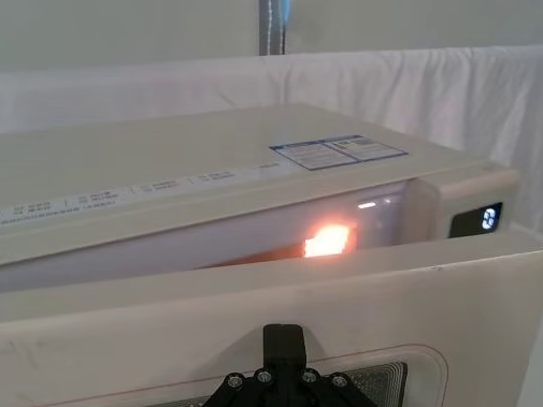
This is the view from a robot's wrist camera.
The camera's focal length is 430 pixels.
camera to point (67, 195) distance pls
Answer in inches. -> Maybe 10.0 inches.
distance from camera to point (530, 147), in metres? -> 0.863 metres or so.
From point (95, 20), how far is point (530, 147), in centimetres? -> Around 85.6 centimetres.
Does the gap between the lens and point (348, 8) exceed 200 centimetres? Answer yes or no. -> no
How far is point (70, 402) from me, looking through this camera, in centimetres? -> Its depth is about 16.3 centimetres.
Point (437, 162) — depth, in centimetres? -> Its depth is about 31.8 centimetres.
